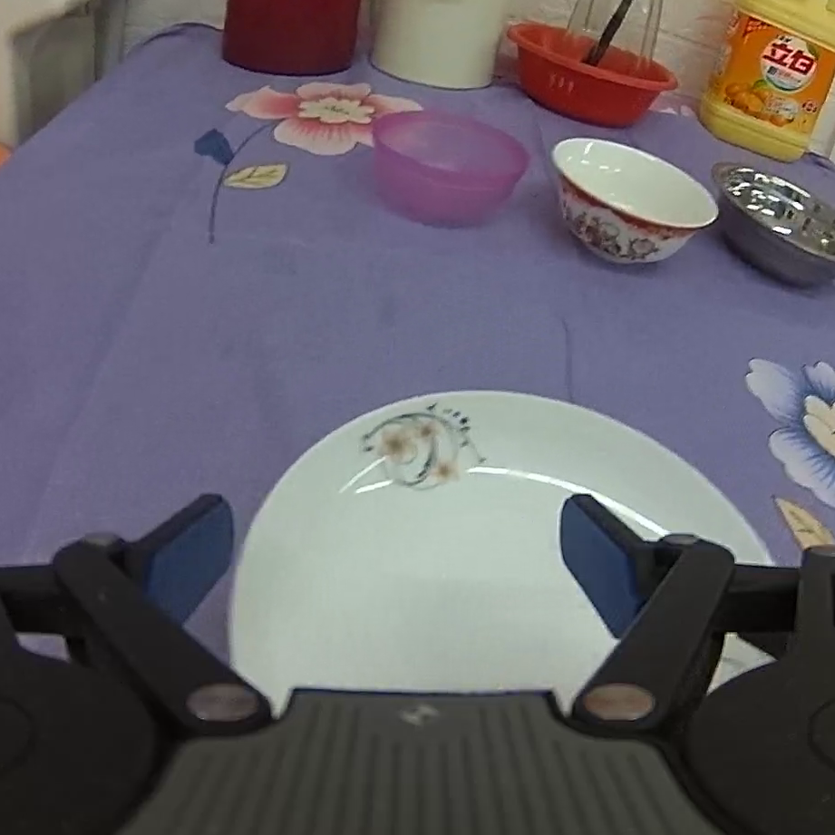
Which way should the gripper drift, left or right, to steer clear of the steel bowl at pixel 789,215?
left

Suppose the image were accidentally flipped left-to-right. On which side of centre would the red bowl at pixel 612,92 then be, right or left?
left

